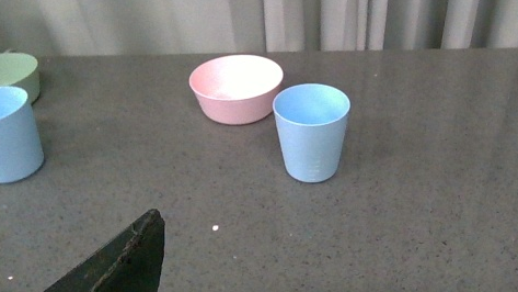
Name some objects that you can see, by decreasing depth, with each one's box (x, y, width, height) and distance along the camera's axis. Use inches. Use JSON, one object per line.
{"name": "pink bowl", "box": [188, 55, 96, 70], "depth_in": 23.9}
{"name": "light blue cup", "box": [273, 83, 77, 99], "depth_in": 18.8}

